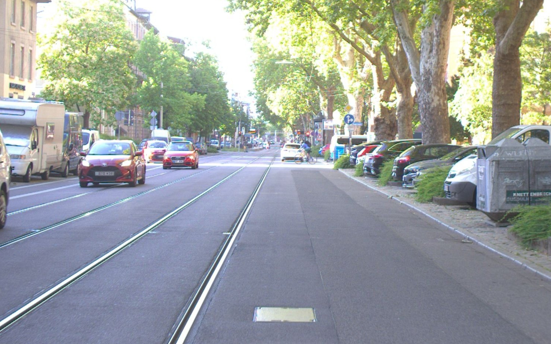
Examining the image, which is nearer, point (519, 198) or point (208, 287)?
point (208, 287)

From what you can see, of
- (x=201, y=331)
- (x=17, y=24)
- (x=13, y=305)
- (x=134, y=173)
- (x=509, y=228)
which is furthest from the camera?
(x=17, y=24)

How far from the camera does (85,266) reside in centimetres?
1465

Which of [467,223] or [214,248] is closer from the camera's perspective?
[214,248]

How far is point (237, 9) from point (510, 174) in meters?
36.8

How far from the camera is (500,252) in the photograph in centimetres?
1849

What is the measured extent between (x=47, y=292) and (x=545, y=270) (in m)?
6.55

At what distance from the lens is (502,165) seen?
23.3 metres

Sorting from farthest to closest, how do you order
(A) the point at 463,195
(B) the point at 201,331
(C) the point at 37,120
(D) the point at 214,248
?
(C) the point at 37,120 → (A) the point at 463,195 → (D) the point at 214,248 → (B) the point at 201,331

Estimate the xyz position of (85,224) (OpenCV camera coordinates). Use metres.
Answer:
(-3.18, 0.88, 21.34)

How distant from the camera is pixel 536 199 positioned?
23.3 meters

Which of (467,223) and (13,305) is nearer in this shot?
(13,305)

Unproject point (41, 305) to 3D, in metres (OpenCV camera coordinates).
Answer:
(-2.11, 1.19, 11.50)

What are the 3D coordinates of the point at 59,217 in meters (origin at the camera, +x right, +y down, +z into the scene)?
(-3.92, 0.82, 23.14)

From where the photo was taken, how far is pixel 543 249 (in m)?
18.4

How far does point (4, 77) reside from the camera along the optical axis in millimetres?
69925

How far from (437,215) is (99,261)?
13.1m

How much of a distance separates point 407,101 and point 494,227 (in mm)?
48877

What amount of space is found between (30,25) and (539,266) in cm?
6051

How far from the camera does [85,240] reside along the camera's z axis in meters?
18.1

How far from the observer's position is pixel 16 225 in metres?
20.9

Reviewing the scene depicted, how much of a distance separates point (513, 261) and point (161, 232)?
19.2ft

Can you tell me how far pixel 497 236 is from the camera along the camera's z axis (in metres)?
21.0
